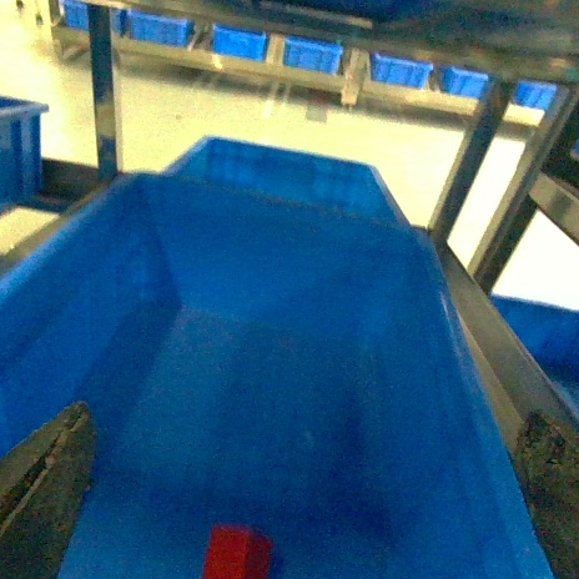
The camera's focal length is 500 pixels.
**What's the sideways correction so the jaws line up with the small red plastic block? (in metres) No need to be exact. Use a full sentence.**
Relative to the jaws, the side-to-side position of the small red plastic block is 0.02 metres to the left.

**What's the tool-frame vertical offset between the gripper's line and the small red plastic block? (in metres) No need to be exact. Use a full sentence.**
Looking through the wrist camera, the vertical separation between the gripper's forward line and the small red plastic block is 0.23 metres down.

